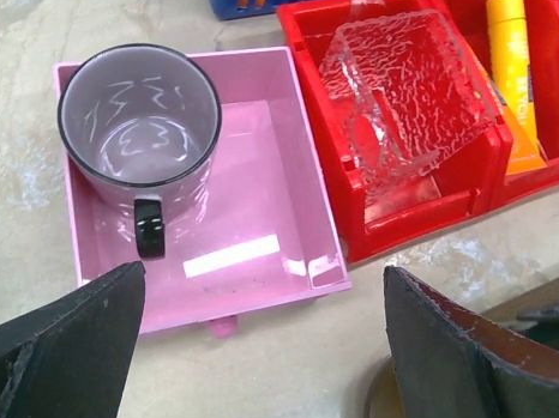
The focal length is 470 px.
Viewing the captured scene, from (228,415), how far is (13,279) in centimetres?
16.7

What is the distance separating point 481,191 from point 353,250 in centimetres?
10.9

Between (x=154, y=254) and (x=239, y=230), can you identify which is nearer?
(x=154, y=254)

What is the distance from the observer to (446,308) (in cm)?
10.4

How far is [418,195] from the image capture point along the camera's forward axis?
0.383 metres

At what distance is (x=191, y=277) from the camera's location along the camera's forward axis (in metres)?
0.327

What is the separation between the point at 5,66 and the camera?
1.139 feet

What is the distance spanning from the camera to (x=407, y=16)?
0.306 m

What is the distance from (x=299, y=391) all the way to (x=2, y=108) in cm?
29.2

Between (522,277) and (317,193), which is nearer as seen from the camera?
(317,193)

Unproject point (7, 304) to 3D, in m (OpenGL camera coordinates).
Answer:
(-0.175, -0.062, -0.303)

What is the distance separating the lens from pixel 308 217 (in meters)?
0.322

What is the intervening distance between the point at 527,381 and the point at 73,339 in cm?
8.4

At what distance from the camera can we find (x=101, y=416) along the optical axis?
11.4cm

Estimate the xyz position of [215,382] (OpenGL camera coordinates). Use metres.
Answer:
(-0.043, -0.116, -0.314)

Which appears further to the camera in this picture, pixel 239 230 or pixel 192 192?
pixel 239 230

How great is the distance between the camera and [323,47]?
0.357 m
